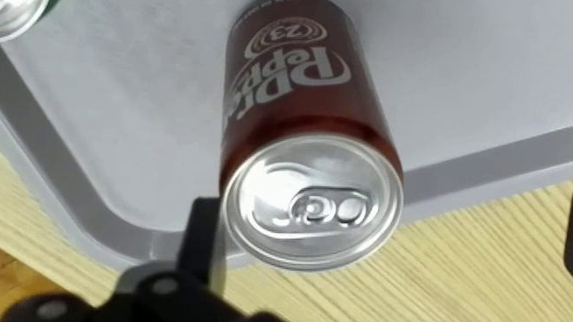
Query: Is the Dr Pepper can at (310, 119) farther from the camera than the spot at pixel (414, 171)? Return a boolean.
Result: false
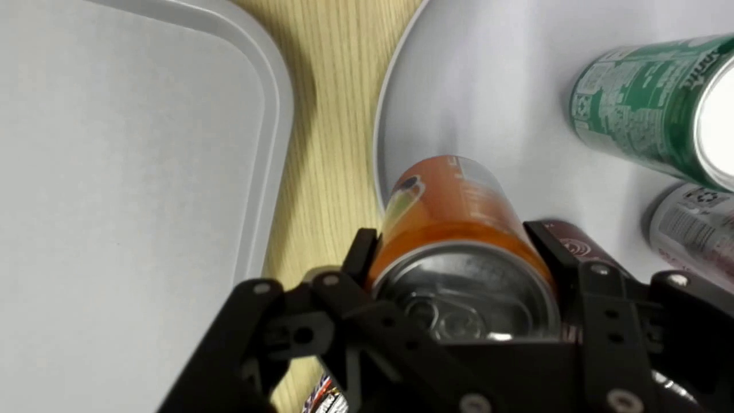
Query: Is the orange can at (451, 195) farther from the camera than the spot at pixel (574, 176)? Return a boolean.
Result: false
